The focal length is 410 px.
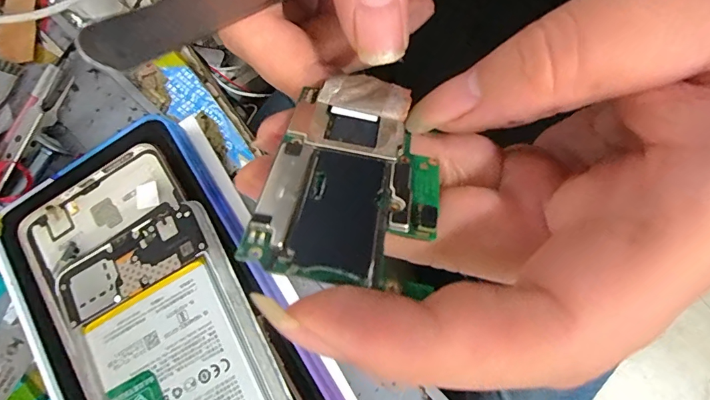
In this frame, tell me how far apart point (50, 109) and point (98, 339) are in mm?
134

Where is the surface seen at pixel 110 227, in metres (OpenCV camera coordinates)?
(-0.115, 0.013, 0.193)

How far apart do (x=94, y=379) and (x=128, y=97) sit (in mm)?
144

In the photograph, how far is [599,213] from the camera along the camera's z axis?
3.17 inches

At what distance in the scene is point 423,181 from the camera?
10.1cm

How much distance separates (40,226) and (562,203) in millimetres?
222

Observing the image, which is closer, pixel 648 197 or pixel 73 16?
pixel 648 197

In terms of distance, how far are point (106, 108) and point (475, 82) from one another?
0.689 feet

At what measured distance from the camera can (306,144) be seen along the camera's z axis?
0.10 meters

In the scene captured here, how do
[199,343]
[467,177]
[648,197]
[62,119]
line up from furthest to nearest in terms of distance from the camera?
[62,119] > [199,343] > [467,177] > [648,197]

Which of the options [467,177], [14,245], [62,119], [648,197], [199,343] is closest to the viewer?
[648,197]

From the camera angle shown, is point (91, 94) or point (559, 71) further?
point (91, 94)

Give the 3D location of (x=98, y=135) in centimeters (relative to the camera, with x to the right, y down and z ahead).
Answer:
(-13.9, -3.5, 22.4)

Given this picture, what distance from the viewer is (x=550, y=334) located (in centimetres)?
6.6

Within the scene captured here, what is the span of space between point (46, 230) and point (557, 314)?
220mm

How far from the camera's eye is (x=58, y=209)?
0.646 ft

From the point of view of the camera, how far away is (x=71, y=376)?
175 mm

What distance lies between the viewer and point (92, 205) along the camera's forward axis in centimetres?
19.7

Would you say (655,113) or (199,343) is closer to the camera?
(655,113)

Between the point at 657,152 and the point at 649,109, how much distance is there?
12 millimetres

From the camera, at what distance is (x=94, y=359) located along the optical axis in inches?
6.69

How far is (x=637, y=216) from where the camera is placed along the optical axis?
7.4 centimetres

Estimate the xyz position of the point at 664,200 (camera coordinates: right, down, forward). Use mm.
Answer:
(56, 0, 74)
